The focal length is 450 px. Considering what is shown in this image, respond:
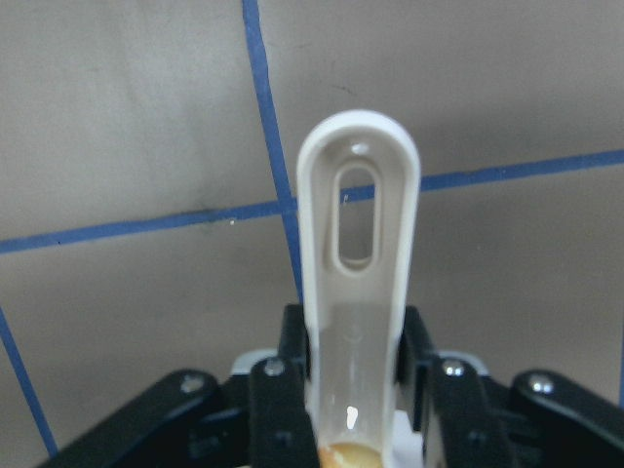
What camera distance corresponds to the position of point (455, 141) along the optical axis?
292 mm

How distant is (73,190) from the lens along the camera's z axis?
0.308m

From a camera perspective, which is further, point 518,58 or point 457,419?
point 518,58

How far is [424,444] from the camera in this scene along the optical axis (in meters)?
0.114

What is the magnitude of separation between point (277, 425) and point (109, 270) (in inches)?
10.86

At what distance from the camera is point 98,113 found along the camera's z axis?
295 mm

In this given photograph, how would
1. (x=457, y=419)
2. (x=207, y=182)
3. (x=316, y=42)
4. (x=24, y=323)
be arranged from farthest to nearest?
1. (x=24, y=323)
2. (x=207, y=182)
3. (x=316, y=42)
4. (x=457, y=419)

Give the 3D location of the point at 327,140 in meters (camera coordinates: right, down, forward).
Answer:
(0.003, -0.025, 0.125)

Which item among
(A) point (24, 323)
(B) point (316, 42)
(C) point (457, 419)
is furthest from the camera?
(A) point (24, 323)

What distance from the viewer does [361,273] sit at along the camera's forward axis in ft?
0.485

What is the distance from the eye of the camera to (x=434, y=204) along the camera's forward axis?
30.4cm

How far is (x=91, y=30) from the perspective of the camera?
28.8 cm

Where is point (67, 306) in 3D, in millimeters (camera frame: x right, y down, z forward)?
(-183, 54, 331)

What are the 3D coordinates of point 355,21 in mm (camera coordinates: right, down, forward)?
(24, -129, 275)

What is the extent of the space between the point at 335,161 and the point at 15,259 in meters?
0.296

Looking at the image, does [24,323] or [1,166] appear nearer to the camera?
[1,166]

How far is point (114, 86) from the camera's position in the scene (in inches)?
11.44

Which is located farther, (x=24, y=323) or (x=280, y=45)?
(x=24, y=323)

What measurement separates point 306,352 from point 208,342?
0.724 ft

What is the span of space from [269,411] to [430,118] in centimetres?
24.1

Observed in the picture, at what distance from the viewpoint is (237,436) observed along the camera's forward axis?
0.107 metres

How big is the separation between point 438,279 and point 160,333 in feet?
0.679

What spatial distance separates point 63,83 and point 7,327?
0.616ft
